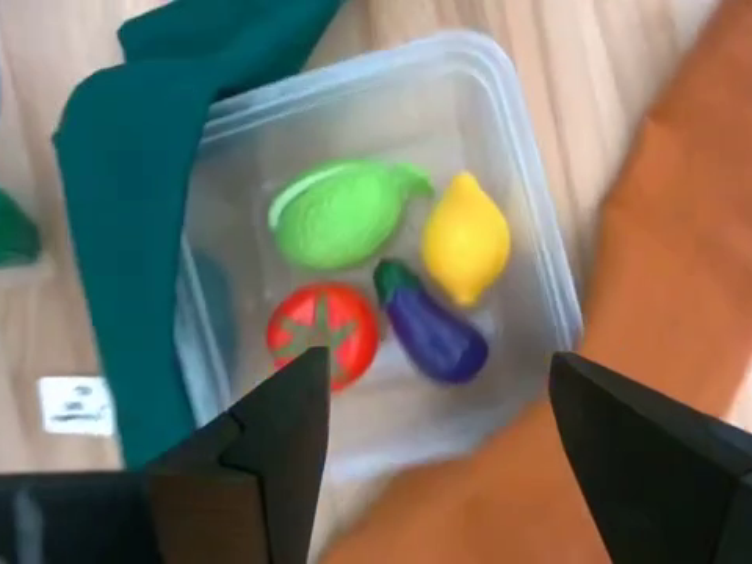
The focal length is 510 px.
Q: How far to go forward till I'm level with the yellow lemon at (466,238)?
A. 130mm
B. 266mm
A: A
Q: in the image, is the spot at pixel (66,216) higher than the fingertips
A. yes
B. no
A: A
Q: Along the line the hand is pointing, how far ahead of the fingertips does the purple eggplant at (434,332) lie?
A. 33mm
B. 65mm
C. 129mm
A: C
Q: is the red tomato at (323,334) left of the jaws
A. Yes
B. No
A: A
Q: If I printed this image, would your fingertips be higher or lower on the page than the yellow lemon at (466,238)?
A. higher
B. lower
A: B
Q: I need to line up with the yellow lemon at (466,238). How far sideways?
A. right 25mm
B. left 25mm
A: A
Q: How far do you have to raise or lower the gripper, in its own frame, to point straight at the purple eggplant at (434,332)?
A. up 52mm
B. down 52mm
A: B
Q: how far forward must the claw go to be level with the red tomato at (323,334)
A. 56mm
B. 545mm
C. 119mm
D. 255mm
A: C
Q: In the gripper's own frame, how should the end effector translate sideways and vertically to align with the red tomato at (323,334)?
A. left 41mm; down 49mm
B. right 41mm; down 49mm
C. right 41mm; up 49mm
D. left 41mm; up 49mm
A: A
